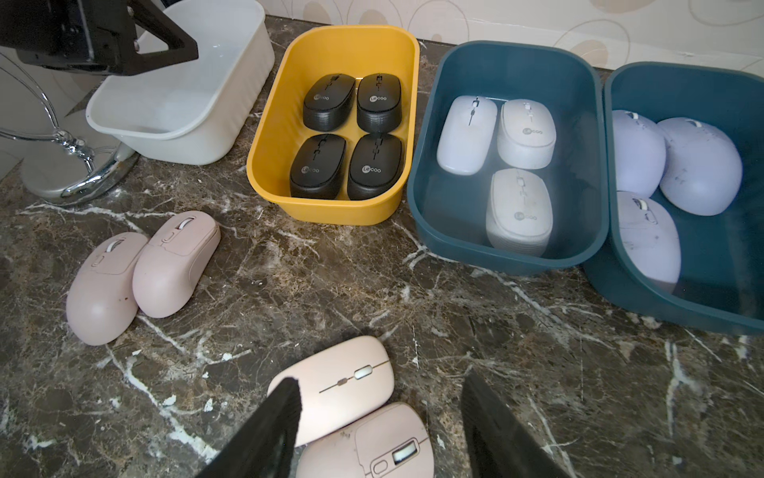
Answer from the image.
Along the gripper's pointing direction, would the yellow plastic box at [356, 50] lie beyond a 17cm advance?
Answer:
yes
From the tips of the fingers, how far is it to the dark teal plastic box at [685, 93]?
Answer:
about 41.7cm
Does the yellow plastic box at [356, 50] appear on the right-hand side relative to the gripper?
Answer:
no
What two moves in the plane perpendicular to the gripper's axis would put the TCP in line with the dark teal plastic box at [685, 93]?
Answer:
right: 31.8cm, up: 8.8cm
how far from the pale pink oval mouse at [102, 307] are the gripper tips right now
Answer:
about 31.3cm
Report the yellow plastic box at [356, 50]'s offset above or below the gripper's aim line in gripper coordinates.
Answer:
up: 13.6cm
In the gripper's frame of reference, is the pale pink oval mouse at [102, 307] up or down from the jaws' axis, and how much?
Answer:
down: 8.3cm
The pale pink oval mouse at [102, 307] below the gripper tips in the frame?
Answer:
no
